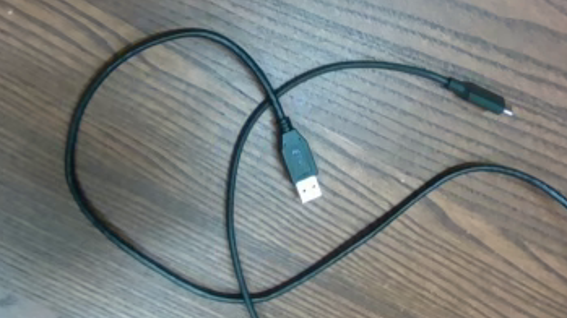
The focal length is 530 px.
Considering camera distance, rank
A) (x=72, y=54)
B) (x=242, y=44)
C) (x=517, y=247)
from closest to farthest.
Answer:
(x=72, y=54), (x=242, y=44), (x=517, y=247)

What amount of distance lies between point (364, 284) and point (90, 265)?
6.38 inches

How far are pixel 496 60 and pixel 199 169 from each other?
17.9 cm

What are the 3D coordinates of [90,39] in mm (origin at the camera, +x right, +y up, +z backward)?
(-99, 61, -263)

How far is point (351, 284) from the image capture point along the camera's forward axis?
1.054ft

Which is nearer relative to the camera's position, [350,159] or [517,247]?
[350,159]

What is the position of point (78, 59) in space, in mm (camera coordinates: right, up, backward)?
(-106, 52, -263)

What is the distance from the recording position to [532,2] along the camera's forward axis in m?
0.318

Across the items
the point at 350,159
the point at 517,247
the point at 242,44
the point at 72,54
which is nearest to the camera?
the point at 72,54

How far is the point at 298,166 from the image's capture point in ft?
0.966

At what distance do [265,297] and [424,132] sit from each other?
132 mm

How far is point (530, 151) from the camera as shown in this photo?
334 mm

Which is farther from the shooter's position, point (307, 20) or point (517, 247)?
point (517, 247)

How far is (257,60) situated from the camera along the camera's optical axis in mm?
286

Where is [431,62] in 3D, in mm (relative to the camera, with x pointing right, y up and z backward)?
(81, 53, -309)

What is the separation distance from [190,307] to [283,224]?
7.2 cm

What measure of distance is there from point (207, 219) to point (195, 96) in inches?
2.71

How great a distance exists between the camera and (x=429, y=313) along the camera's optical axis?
337mm

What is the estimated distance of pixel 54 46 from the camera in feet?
0.850

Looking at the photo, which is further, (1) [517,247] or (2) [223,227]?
(1) [517,247]

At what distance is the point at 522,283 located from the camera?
0.348 m

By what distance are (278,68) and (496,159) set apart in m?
0.142

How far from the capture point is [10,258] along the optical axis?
270 mm
